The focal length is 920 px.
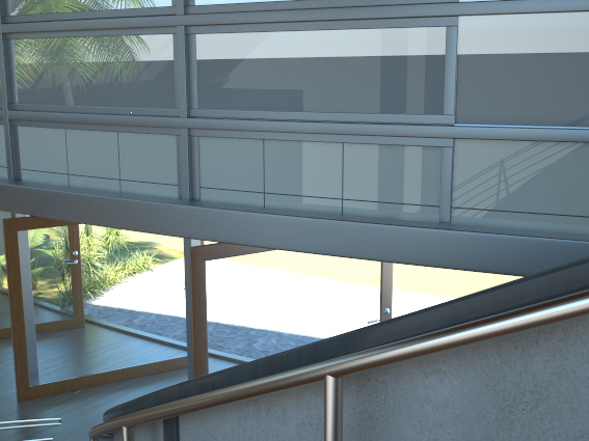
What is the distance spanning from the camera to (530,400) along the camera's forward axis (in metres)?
1.67

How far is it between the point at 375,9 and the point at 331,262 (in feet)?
8.39

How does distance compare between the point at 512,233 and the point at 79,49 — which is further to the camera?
the point at 79,49

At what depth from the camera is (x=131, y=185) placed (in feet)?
28.9

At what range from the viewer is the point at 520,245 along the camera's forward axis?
263 inches

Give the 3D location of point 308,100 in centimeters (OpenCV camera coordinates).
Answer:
(10, -98, 762)

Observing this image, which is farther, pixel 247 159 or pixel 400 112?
pixel 247 159

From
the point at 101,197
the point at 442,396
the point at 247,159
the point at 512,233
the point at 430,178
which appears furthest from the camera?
the point at 101,197

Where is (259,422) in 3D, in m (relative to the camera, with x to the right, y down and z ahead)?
(-0.09, 0.51, 2.28)

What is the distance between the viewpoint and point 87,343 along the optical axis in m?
9.90

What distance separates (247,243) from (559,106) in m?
2.70

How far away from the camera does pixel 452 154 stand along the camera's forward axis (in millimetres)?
7076

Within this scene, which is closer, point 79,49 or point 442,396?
point 442,396

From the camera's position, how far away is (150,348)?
1033 cm

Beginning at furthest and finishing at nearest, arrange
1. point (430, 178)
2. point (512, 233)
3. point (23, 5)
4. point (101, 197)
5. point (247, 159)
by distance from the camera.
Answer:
point (23, 5) > point (101, 197) > point (247, 159) > point (430, 178) > point (512, 233)

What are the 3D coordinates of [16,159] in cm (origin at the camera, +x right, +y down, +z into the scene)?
(-299, -66, 980)

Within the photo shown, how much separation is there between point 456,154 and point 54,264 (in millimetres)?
4587

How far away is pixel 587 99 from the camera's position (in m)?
6.62

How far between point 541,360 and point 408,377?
31 cm

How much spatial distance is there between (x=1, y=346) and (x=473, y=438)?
34.5 ft

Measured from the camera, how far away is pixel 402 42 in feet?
23.5

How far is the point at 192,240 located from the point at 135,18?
207 centimetres

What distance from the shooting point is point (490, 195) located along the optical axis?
7.02m
